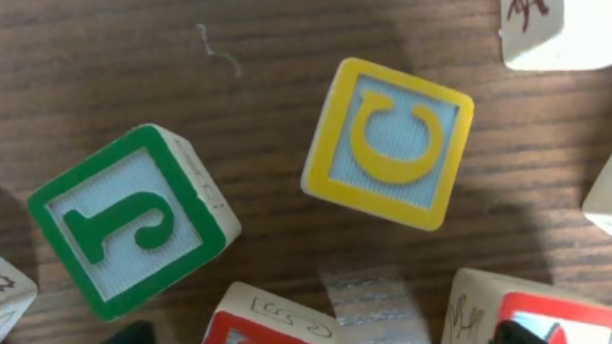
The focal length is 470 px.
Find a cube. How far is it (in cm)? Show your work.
Location: (134, 217)
Opposite edges: (94, 153), (175, 280)
Span in the image = sqrt((175 - 94)^2 + (280 - 153)^2) = 151 px
Actual span ≈ 2.9 cm
Depth = focal length * actual span / span in the image = 470 * 2.9 / 151 = 9.0 cm
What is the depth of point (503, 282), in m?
0.108
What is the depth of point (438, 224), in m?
0.097
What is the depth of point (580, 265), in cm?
13.0
